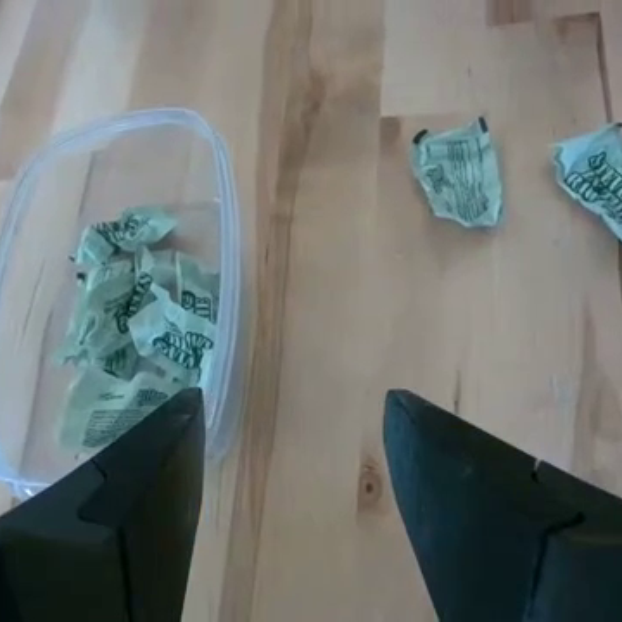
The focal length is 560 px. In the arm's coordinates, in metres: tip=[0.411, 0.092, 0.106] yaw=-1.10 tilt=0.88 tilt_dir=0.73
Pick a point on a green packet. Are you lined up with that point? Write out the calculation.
Green packet: pixel (607, 182)
Spot straight below the gripper: (359, 498)
Error right in the picture ≈ 0.099 m
Error up in the picture ≈ 0.099 m
Picture right, in the arm's axes = (cos(yaw), sin(yaw)) = (cos(-1.10), sin(-1.10)) = (0.454, -0.891)
Picture up, in the arm's axes = (-sin(yaw), cos(yaw)) = (0.891, 0.454)
Move = error right × picture right + error up × picture up = 0.099 × (0.454, -0.891) + 0.099 × (0.891, 0.454) = (0.133, -0.043) m
Goal = tip + move = (0.411, 0.092) + (0.133, -0.043) = (0.544, 0.049) m
Length of the move = √(0.133² + (-0.043)²) = 0.140 m
Lined up (within 0.02 m)? 0.140 ≥ 0.02, so no
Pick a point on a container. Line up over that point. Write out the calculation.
Container: pixel (145, 158)
Spot straight below the gripper: (359, 498)
Error right in the picture ≈ -0.086 m
Error up in the picture ≈ 0.164 m
Picture right, in the arm's axes = (cos(yaw), sin(yaw)) = (cos(-1.10), sin(-1.10)) = (0.454, -0.891)
Picture up, in the arm's axes = (-sin(yaw), cos(yaw)) = (0.891, 0.454)
Move = error right × picture right + error up × picture up = -0.086 × (0.454, -0.891) + 0.164 × (0.891, 0.454) = (0.107, 0.151) m
Goal = tip + move = (0.411, 0.092) + (0.107, 0.151) = (0.518, 0.243) m
Length of the move = √(0.107² + 0.151²) = 0.185 m
Lined up to begin with (within 0.02 m)? 0.185 ≥ 0.02, so no
